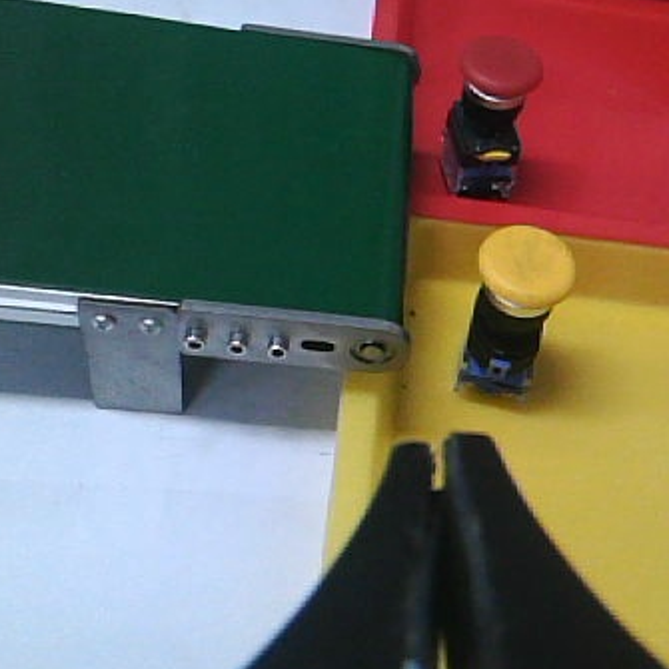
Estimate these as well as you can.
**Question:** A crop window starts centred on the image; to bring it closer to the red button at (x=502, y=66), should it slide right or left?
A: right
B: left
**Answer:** A

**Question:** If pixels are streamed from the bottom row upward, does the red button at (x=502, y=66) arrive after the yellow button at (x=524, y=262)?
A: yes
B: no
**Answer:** A

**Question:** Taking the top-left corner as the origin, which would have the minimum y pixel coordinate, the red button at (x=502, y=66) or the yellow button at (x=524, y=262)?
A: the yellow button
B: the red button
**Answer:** B

